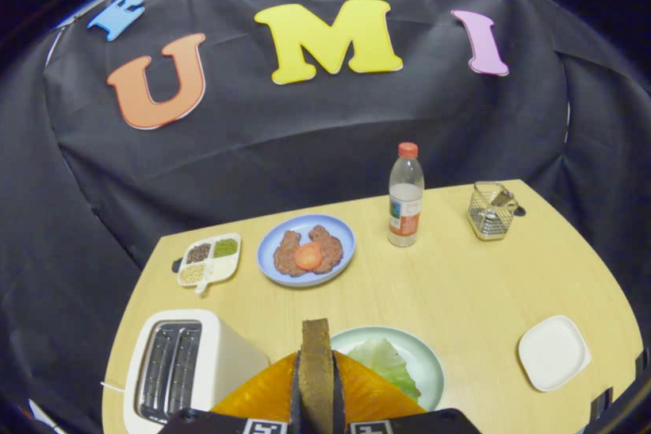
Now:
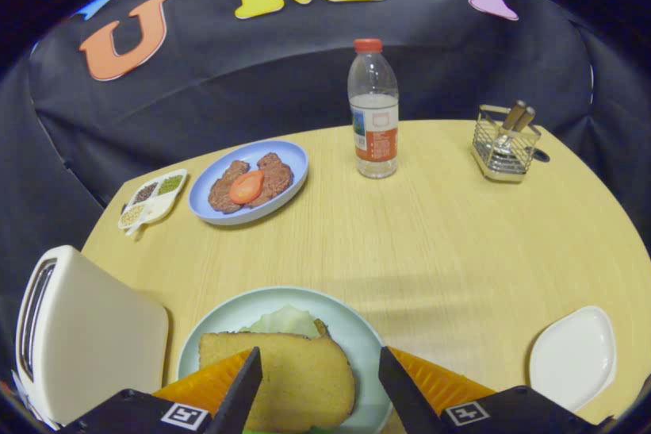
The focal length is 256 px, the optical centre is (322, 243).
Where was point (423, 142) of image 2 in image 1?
[432, 211]
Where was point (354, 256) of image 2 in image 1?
[399, 304]
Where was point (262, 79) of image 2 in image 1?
[295, 151]
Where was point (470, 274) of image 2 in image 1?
[473, 308]
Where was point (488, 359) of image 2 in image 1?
[491, 357]
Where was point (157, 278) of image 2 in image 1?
[241, 329]
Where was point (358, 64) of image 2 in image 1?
[399, 164]
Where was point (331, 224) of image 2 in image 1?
[379, 283]
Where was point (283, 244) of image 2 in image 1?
[348, 299]
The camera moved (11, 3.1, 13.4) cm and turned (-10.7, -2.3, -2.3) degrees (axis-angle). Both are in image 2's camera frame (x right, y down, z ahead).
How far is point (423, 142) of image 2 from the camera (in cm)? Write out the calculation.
Same point in image 1: (432, 211)
Lens distortion: too large to triangulate
Depth: about 41.3 cm
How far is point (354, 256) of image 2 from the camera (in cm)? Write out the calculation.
Same point in image 1: (399, 304)
Lens distortion: too large to triangulate
Depth: about 28.7 cm
